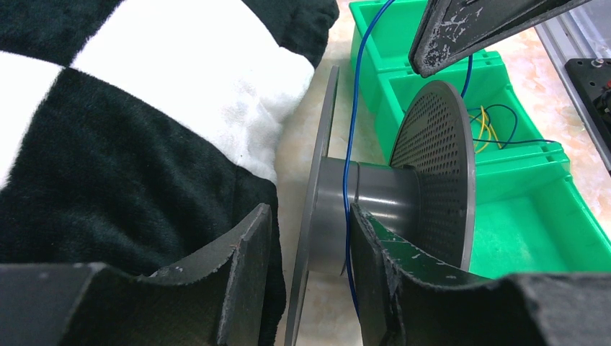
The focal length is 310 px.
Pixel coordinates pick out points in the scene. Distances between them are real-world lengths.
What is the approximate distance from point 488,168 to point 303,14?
0.769ft

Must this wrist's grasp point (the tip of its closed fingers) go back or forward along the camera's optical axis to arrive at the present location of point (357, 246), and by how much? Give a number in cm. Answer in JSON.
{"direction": "back", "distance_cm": 2.6}

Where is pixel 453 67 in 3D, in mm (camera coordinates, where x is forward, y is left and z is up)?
(330, -152, 113)

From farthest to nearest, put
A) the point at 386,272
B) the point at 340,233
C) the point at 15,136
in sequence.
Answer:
the point at 340,233 > the point at 15,136 > the point at 386,272

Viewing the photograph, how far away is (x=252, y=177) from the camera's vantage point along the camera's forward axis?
0.226 meters

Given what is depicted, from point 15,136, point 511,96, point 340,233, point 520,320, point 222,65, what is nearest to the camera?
point 520,320

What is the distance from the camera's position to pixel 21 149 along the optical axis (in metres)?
0.133

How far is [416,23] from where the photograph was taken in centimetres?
40.8

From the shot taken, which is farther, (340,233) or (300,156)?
(300,156)

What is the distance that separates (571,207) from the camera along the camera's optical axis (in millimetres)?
298

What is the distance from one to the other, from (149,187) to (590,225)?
36.5 cm

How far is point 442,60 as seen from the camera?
0.508ft

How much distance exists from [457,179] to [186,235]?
0.140 meters

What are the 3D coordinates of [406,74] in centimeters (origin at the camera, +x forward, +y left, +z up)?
(32.2, -10.0, 10.2)

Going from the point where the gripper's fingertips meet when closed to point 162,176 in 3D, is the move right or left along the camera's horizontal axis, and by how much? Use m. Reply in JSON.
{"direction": "left", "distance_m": 0.080}

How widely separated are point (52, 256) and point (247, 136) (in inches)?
5.66

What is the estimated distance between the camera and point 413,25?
0.411 meters

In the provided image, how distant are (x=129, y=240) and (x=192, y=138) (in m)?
0.069

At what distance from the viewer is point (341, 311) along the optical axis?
28.4 centimetres

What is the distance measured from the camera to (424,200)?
18.5 centimetres

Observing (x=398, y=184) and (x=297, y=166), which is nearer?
(x=398, y=184)

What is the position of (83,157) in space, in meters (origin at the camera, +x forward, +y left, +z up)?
(0.144, 0.106, 0.007)

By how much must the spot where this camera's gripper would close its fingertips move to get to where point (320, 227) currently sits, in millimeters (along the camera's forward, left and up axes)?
(32, -6, -12)

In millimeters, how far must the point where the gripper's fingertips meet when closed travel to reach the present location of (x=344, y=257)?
54

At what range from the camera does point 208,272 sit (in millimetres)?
72

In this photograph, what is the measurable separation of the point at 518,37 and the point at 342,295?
1.543 feet

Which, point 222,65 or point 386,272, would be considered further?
point 222,65
